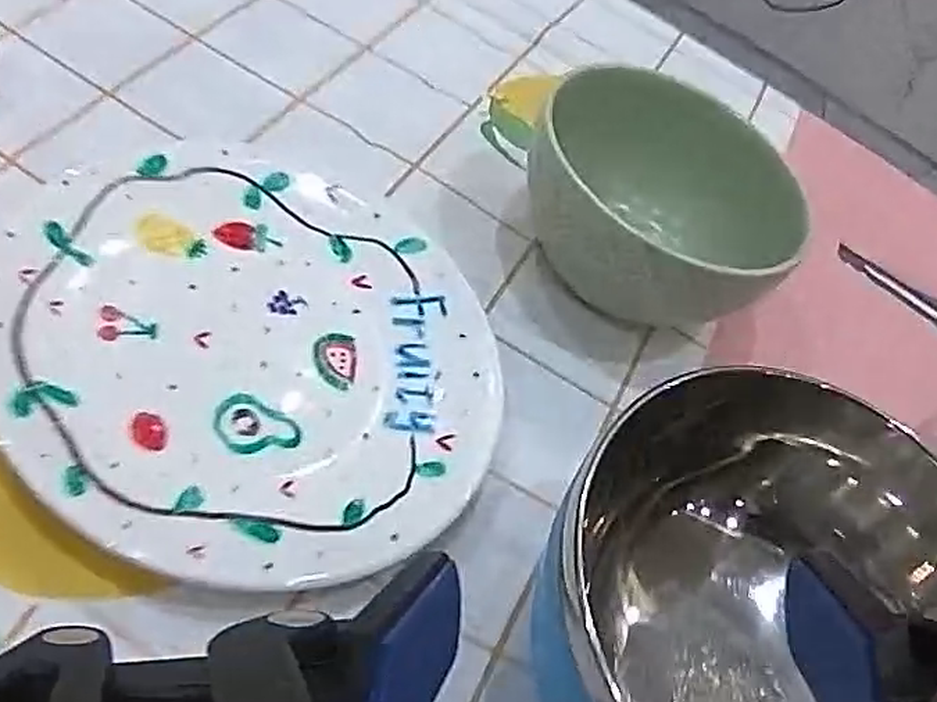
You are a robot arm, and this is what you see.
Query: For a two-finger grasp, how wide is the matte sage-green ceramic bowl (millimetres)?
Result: 94
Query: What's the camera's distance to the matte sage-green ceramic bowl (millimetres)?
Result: 366
